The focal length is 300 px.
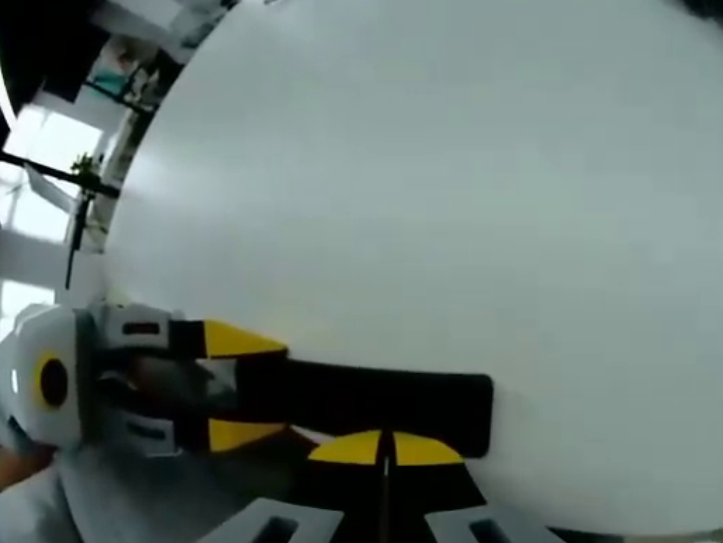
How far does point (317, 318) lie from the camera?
0.175 metres

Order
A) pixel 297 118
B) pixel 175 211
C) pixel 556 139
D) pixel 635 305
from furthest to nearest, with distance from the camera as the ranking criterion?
pixel 175 211 → pixel 297 118 → pixel 556 139 → pixel 635 305

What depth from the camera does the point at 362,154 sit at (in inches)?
7.25

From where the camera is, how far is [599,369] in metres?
0.094

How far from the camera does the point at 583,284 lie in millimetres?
107

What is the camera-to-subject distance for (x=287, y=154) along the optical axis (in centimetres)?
22.4

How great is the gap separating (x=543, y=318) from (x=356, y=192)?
0.127 m

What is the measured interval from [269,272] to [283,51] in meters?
0.296

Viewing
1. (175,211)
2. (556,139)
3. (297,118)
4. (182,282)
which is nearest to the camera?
(556,139)

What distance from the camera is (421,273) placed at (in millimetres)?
148

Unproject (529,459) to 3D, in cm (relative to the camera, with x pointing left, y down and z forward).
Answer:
(-7.6, 8.6, 10.1)

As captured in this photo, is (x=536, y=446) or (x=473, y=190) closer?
(x=536, y=446)

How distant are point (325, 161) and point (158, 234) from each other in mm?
298

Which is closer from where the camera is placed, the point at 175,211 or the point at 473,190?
the point at 473,190

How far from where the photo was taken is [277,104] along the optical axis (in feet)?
0.836

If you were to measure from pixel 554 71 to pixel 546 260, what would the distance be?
13.0cm

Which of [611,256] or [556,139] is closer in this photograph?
[611,256]

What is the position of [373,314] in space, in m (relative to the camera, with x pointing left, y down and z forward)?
(-0.006, 0.023, 0.157)

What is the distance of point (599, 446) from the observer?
0.275ft

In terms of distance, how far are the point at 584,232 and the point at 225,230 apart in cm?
26.4

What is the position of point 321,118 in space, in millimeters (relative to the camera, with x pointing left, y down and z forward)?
(34, -122, 214)

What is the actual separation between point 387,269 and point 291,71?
0.258m

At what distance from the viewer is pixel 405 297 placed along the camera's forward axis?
14.9cm
